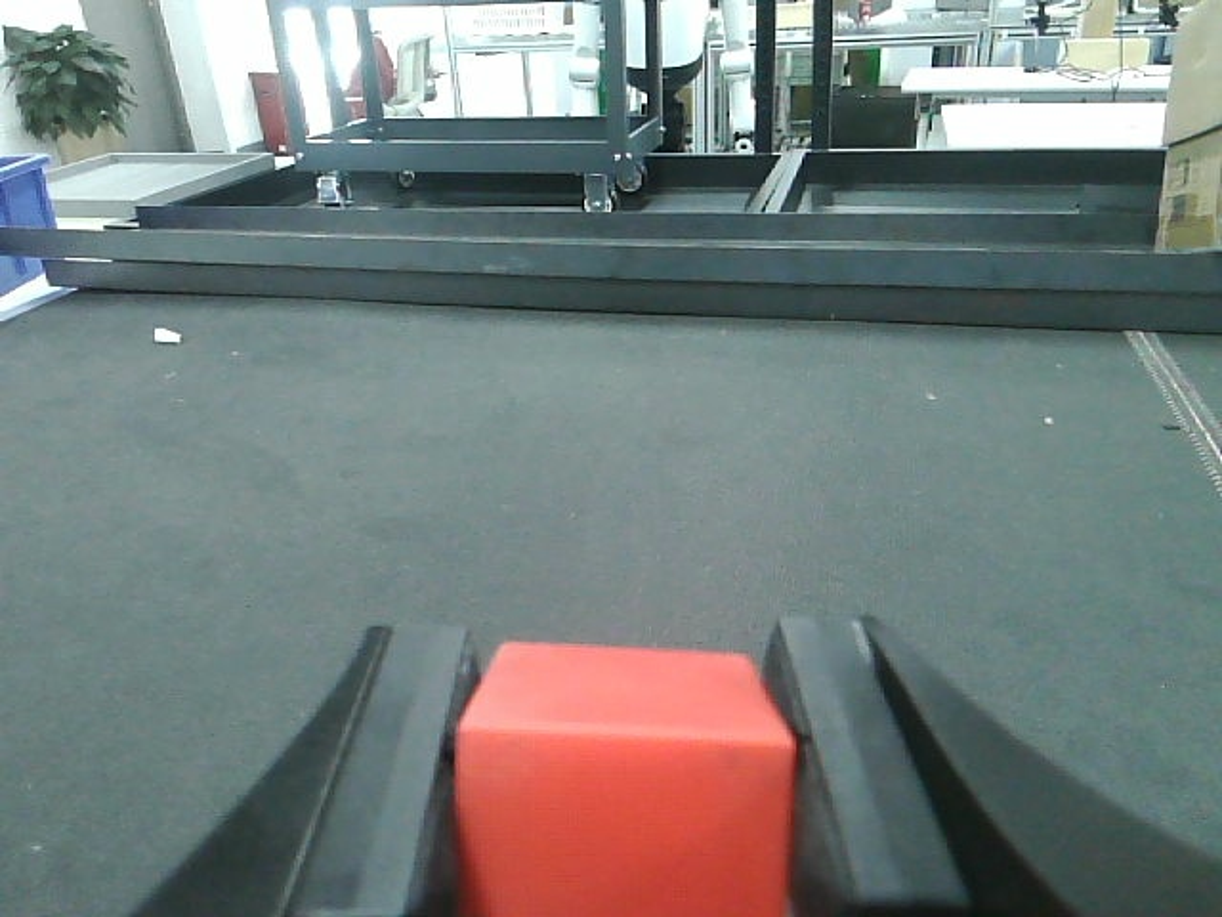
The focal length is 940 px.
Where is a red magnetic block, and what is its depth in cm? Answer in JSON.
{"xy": [625, 774], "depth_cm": 8.9}
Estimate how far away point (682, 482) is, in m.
0.710
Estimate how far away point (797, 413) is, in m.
0.800
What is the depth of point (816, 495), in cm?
68.0
